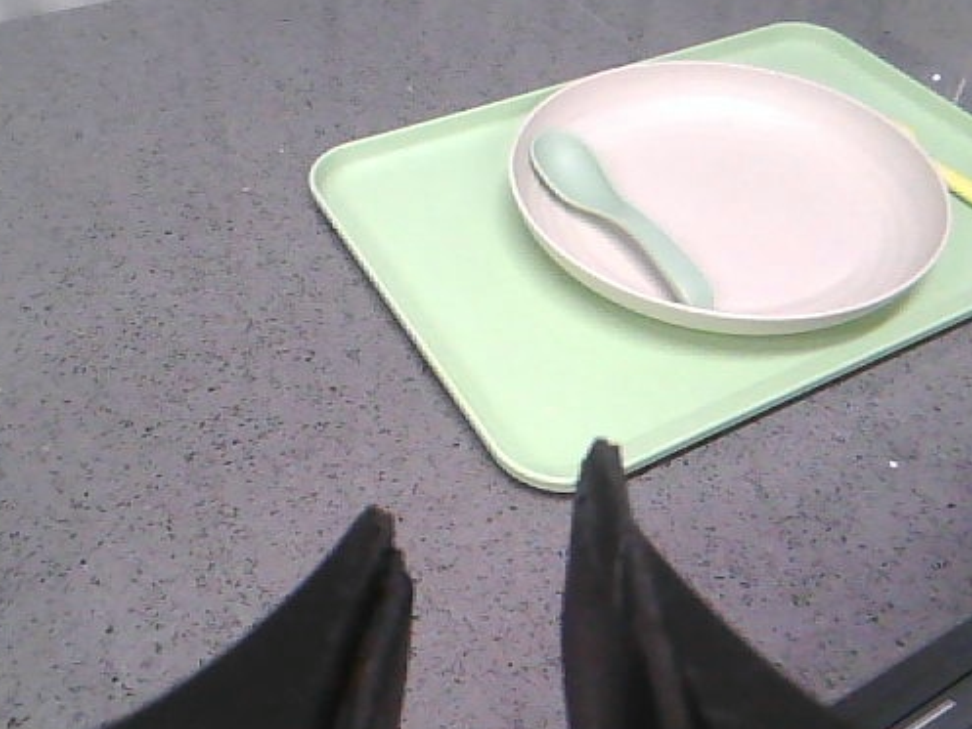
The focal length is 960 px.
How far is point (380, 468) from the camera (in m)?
0.40
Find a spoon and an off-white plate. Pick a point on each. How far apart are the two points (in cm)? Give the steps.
Spoon: at (562, 157), depth ≈ 52.3 cm
Off-white plate: at (804, 202), depth ≈ 52.5 cm
Offset in the image plane ≈ 13.5 cm
Depth offset = 52.5 - 52.3 = 0.2 cm
Straight-line distance = √(offset in the image plane² + depth offset²) = √(13.5² + 0.2²) = 13.5 cm
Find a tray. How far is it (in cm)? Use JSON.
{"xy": [548, 366], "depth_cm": 43.8}
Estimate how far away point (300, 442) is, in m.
0.41
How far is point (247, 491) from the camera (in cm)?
39.0
